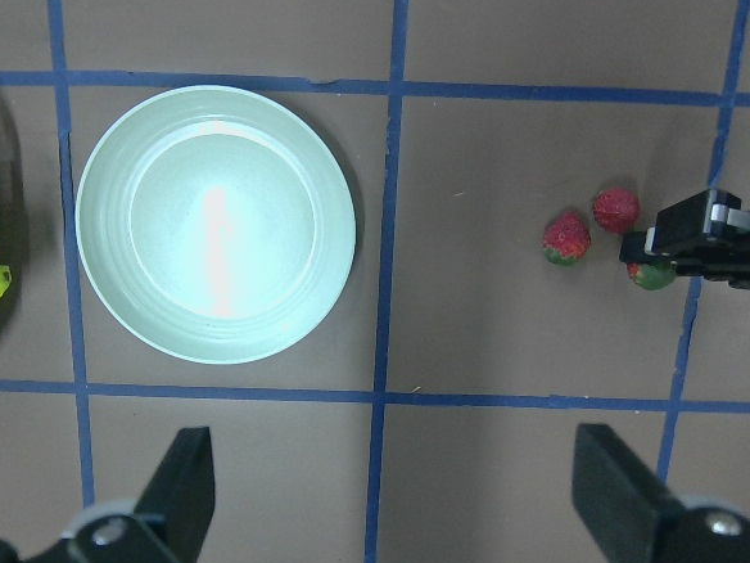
**Question:** Need to align with the plate at x=217, y=225: what's my horizontal and vertical correction?
**Answer:** left 11.5cm; up 2.7cm

**Question:** Along the direction of approach, how far does the plate at x=217, y=225 lie ahead of the tips?
**Answer:** 29.1cm

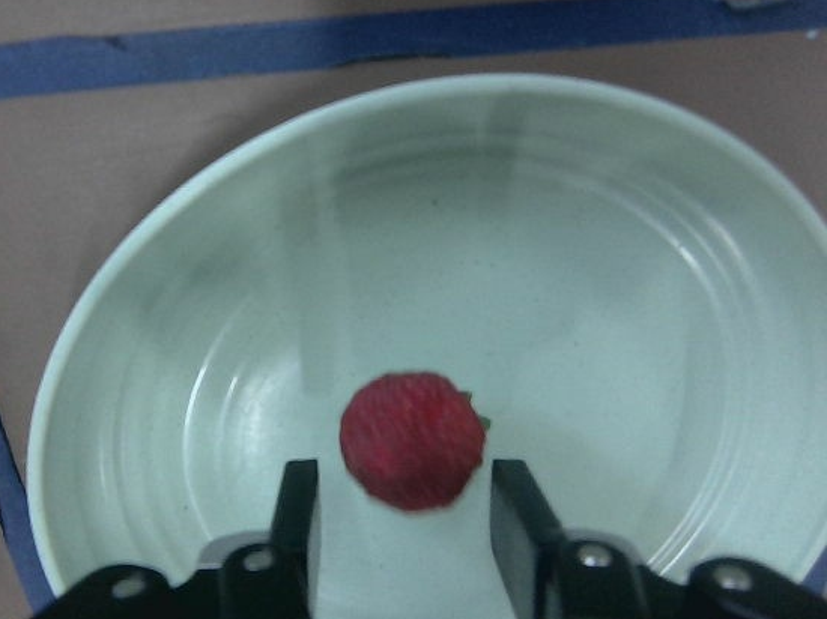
**Question:** Need to align with the plate at x=554, y=242: what's my horizontal and vertical correction?
**Answer:** right 3.2cm; up 5.7cm

**Question:** Along the direction of approach, how far does the plate at x=554, y=242 lie ahead of the tips?
**Answer:** 1.1cm

